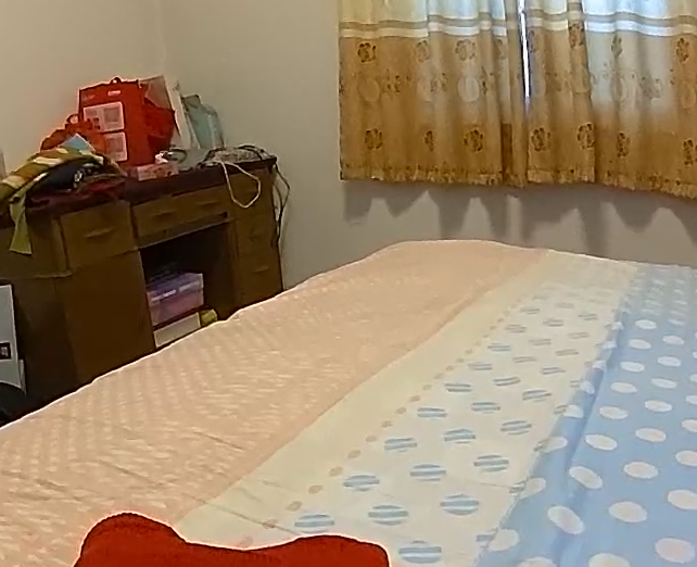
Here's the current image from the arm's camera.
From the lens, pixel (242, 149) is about 254.3 cm away.
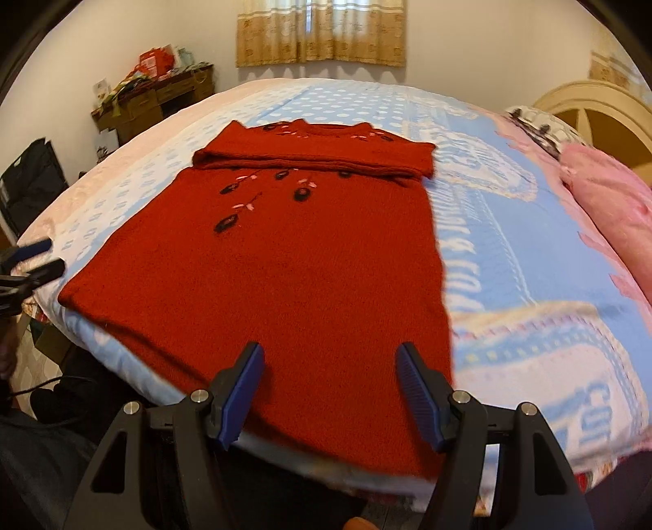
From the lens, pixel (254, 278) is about 17.1 cm away.
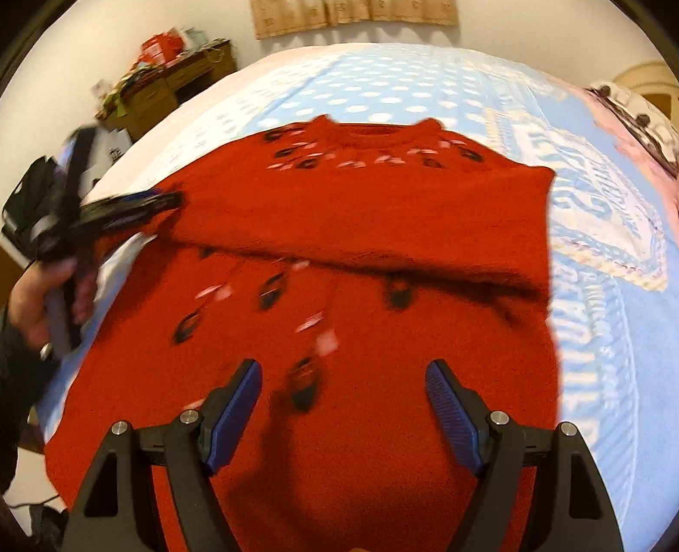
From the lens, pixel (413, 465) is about 10.9 cm away.
